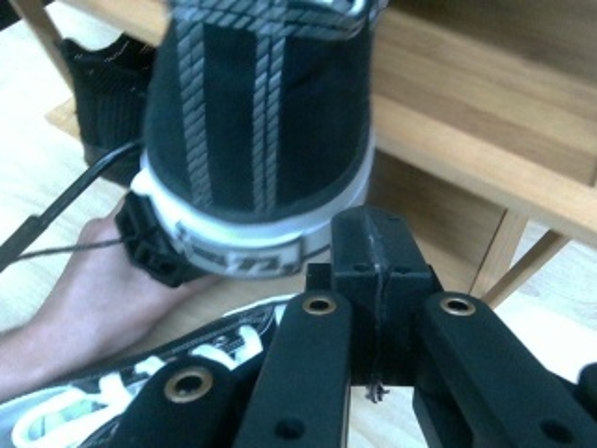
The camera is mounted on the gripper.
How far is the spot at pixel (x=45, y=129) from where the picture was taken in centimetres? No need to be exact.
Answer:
roughly 43 centimetres
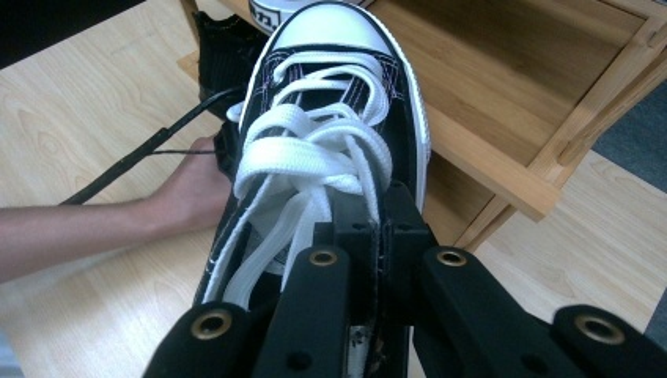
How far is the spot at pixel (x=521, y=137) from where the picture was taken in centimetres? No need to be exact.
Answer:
roughly 20 centimetres
